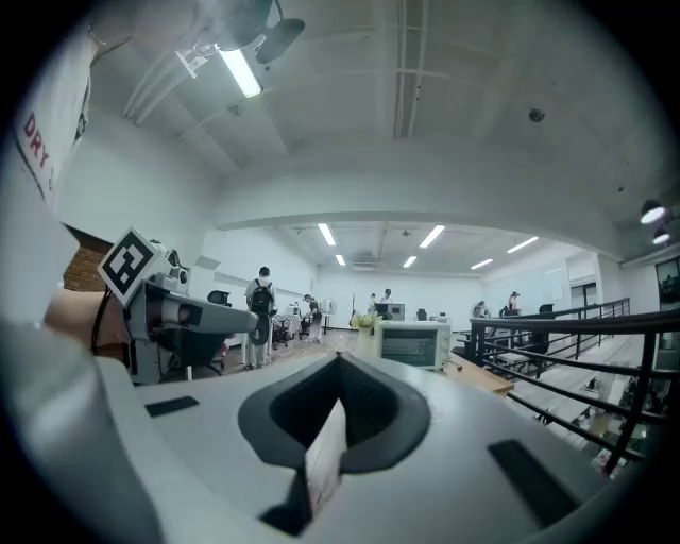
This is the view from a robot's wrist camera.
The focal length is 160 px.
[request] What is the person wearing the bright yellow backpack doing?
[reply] The backpack is dark, not bright yellow, and the person wearing it is standing with their back to the camera.
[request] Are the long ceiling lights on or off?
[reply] Switched on
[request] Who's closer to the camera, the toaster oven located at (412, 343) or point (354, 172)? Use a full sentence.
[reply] Measured from the camera, the closer of the toaster oven located at (412, 343) and point (354, 172) is the toaster oven located at (412, 343).
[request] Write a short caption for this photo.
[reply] A fisheye view from a gripper shows a large white-walled workspace with several people and equipment in it.
